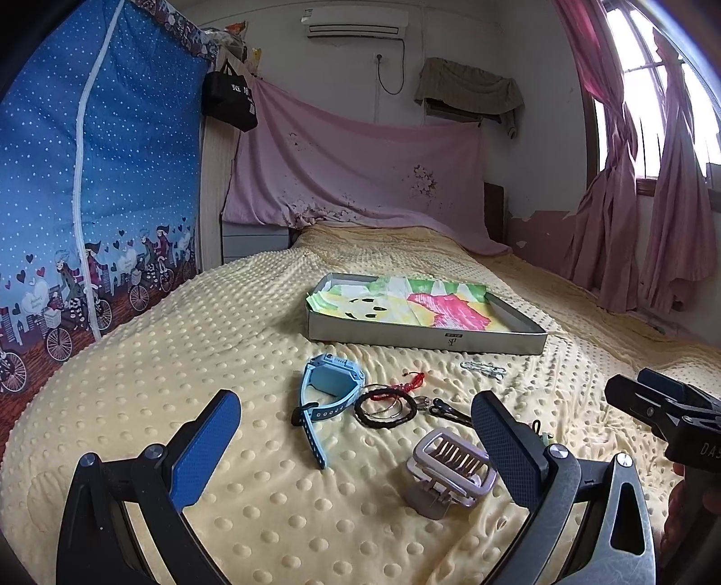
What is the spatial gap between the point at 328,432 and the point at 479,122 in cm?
226.0

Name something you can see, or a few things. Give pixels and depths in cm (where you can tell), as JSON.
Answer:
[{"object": "black clip", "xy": [449, 412], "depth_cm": 24.0}, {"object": "blue watch", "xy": [329, 392], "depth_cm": 26.3}, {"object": "red cord bracelet", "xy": [412, 383]}, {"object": "shallow grey box", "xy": [424, 335], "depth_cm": 33.3}, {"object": "silver clip", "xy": [485, 369], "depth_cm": 30.5}, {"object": "black hair tie", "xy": [388, 407]}]

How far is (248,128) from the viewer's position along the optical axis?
1.224 m

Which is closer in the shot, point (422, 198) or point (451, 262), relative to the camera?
point (451, 262)

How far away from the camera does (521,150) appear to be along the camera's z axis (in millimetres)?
1481

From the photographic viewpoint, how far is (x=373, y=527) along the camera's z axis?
14.1 cm

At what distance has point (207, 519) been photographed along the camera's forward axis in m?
0.122

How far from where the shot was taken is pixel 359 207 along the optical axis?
60.66 inches

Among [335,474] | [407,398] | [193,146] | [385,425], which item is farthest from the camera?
[193,146]

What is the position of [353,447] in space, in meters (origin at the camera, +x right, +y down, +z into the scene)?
(-0.003, 0.106, 0.203)

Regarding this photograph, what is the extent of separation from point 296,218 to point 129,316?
1.020m

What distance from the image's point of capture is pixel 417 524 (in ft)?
0.472

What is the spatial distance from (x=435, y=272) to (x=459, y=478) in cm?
70.9

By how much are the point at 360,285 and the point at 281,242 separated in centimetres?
108.0

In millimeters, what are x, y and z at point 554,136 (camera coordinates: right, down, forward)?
(1191, -1068, 1082)

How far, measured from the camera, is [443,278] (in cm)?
76.0

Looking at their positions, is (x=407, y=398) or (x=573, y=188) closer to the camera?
(x=407, y=398)

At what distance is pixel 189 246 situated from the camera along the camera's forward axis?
104.0 cm
